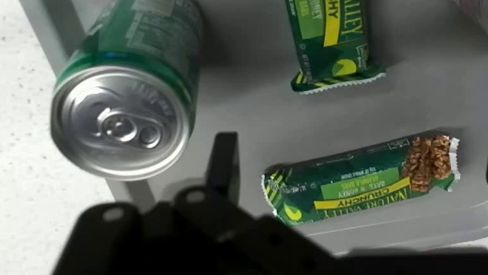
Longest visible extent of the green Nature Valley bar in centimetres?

about 13.4 cm

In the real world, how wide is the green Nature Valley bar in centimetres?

about 4.3 cm

